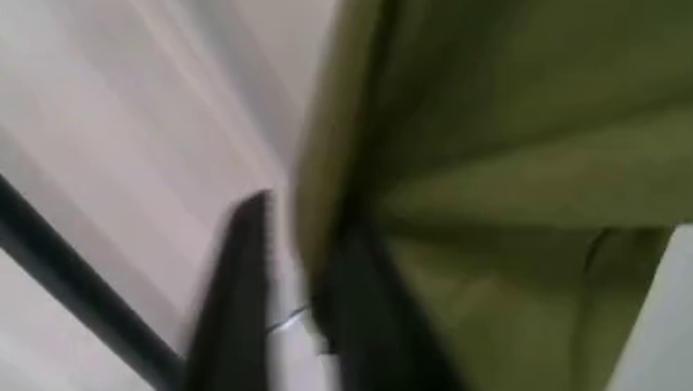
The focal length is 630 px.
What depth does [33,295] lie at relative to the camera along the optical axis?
1.041m

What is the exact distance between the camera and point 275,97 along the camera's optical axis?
3.410 ft

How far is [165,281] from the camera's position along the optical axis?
1204mm

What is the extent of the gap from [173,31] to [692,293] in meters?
0.942

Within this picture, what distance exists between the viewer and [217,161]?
43.14 inches

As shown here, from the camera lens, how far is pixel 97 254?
1.061 meters

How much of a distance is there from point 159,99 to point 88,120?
0.120m

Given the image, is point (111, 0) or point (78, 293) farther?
point (111, 0)

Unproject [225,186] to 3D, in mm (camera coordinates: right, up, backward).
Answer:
(-224, 16, -1131)

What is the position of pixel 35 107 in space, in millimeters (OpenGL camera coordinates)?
(-480, 138, -909)

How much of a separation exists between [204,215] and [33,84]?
1.287 ft

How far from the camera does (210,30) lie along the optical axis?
2.958 feet

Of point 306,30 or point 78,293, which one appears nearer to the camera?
point 78,293

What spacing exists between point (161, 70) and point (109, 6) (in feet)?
0.417

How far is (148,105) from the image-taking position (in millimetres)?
986

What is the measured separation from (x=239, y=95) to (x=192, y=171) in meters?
0.206

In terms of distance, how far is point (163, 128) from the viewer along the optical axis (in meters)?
1.020

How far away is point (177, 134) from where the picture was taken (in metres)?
1.036

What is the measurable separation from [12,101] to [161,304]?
501 mm

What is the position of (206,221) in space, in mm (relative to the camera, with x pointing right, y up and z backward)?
(-267, -49, -1158)
